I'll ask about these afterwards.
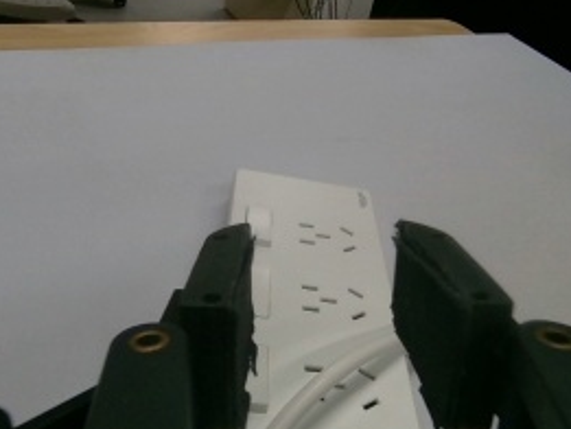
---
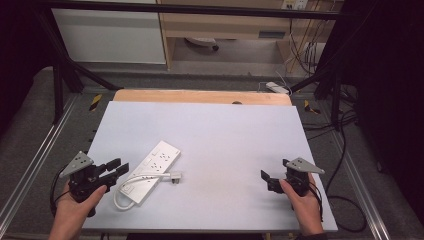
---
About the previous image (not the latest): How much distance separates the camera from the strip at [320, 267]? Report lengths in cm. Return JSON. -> {"estimate_cm": 24.1}
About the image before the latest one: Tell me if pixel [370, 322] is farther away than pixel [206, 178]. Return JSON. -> {"estimate": false}
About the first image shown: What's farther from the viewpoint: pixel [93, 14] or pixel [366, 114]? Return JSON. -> {"estimate": "pixel [93, 14]"}
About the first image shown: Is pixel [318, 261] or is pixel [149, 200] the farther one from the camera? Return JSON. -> {"estimate": "pixel [149, 200]"}
